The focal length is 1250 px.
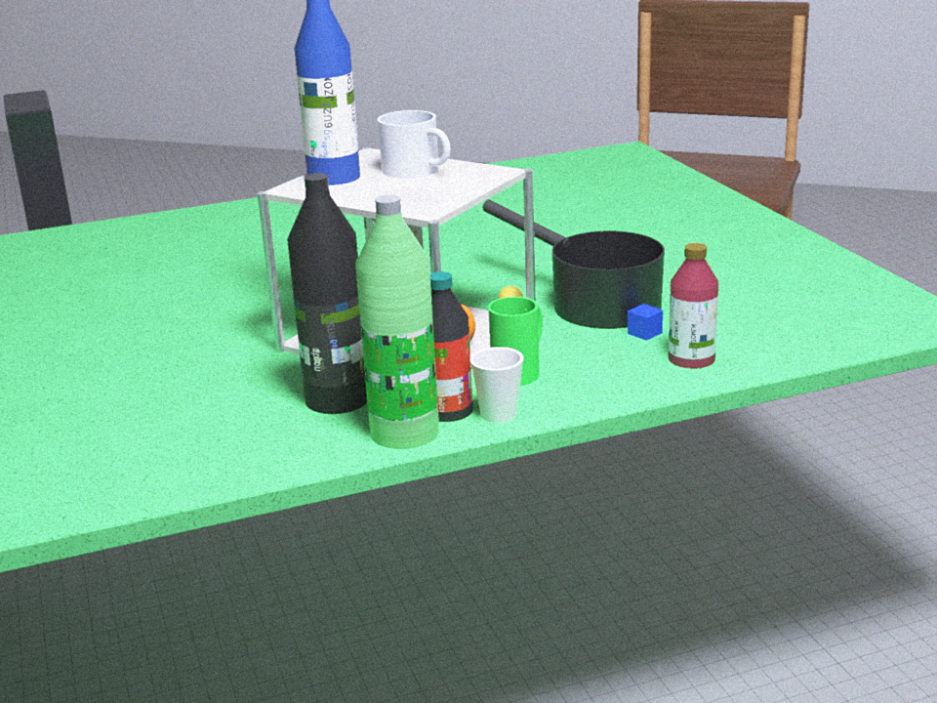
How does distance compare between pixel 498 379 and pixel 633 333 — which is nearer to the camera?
pixel 498 379

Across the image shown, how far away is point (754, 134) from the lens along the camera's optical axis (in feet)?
14.695

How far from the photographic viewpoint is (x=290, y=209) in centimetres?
243.9

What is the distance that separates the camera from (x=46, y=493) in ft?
4.917

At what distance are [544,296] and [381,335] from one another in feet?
1.780

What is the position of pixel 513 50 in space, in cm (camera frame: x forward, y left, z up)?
(466.7, -16.9, 112.1)

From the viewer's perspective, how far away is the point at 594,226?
2.276 metres

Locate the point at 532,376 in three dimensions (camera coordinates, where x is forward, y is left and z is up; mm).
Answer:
(1708, -87, -34)

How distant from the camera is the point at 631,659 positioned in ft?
7.075

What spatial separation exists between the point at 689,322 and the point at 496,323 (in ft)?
0.866

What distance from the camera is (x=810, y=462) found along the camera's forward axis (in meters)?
2.728

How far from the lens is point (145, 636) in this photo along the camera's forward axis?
7.460 feet

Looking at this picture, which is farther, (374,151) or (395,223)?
(374,151)

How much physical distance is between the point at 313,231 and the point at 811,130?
3234 mm

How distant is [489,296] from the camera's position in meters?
1.996

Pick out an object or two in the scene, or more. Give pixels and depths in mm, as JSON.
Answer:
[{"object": "mug", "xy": [517, 331], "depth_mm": 1670}]

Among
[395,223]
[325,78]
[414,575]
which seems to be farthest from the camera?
[414,575]

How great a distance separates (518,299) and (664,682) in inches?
30.61
